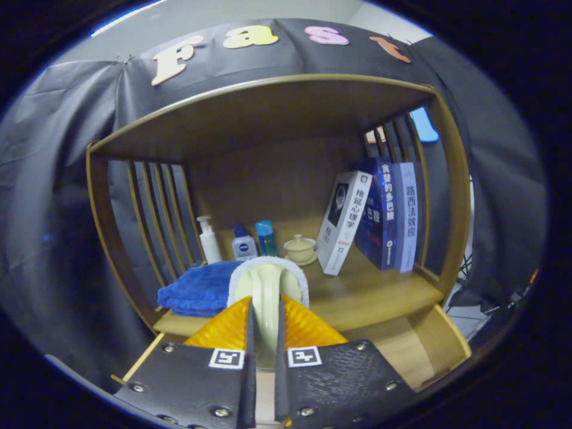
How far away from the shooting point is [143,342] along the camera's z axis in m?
0.474

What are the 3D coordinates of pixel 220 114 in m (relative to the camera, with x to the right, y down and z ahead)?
(-0.094, -0.176, 0.246)

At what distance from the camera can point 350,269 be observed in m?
0.419

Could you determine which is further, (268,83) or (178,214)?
(178,214)

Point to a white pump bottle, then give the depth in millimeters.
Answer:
[208,238], 477 millimeters

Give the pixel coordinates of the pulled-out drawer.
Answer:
(409, 348)

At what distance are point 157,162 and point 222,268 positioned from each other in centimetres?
32.5

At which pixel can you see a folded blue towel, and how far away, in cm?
(198, 289), 29.4 cm

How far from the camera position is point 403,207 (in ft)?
1.059

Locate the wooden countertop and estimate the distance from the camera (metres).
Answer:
(375, 295), 0.302 metres

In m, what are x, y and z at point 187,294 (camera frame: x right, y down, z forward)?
(-0.169, 0.161, 0.283)

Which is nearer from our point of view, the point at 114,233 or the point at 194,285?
the point at 114,233

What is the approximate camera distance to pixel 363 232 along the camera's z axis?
0.473m

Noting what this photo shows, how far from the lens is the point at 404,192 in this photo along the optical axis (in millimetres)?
313

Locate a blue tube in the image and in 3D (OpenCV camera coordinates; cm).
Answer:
[266,238], at (-4.6, 6.5, 46.6)

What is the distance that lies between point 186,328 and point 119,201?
22.86 inches

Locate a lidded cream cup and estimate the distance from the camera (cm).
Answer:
(300, 248), 45.2 cm

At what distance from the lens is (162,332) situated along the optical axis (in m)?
0.235

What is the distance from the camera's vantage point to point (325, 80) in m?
0.185

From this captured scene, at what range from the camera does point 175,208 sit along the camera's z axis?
43.3 cm

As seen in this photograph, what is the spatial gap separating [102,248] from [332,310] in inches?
30.50

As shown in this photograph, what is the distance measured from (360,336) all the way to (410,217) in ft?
0.838

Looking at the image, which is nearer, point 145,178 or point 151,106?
point 145,178
